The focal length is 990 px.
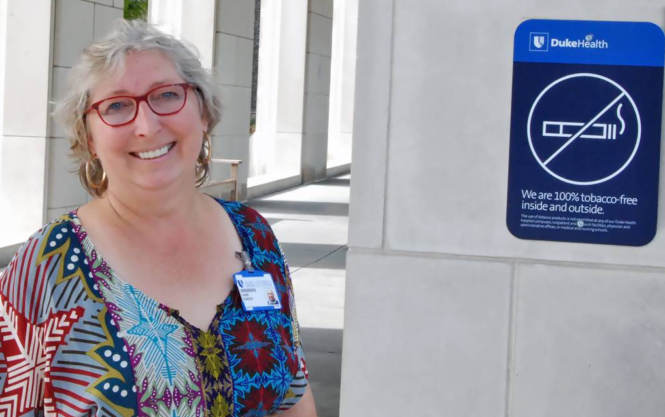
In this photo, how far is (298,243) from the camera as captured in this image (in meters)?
12.6

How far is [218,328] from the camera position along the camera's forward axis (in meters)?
2.35

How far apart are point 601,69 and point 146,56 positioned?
107cm

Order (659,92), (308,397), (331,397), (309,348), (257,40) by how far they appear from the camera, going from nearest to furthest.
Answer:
1. (659,92)
2. (308,397)
3. (331,397)
4. (309,348)
5. (257,40)

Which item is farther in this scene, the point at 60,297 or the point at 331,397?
the point at 331,397

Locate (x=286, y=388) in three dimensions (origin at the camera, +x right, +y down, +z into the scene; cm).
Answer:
(-11, 44, 244)

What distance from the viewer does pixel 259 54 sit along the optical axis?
20.1 meters

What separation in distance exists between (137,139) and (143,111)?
7 centimetres

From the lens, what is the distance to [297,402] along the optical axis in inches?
100

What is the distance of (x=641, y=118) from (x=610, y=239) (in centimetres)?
27

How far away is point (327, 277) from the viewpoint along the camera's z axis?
10314 millimetres

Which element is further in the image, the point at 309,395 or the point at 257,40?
the point at 257,40

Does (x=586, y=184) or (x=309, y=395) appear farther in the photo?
(x=309, y=395)

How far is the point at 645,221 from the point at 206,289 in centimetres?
104

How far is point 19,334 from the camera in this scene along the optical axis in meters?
2.16

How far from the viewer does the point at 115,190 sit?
2.43 m

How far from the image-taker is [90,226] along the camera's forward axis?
236 cm

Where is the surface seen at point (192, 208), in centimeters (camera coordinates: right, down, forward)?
(-36, 0, 255)

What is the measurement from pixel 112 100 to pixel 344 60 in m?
24.1

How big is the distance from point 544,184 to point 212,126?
99cm

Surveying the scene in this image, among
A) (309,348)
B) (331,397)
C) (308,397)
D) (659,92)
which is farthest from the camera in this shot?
(309,348)

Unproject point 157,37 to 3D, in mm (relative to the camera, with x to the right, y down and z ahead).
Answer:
(-436, -425, 2459)

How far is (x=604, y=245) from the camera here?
2128 mm
